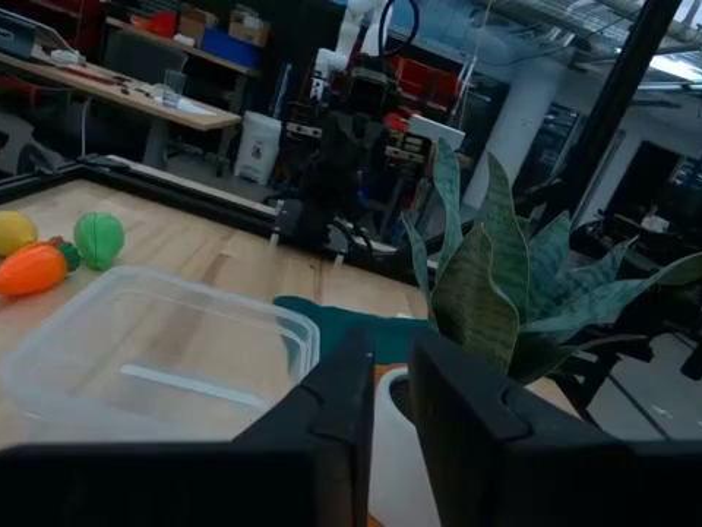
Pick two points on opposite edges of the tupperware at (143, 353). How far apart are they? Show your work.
True size ≈ 18.8 cm
Opposite edges: (8, 353), (316, 353)
Size in the image = 316 − 8 = 308 px
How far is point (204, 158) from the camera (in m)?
4.552
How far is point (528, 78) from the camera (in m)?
4.822
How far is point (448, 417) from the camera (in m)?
0.077
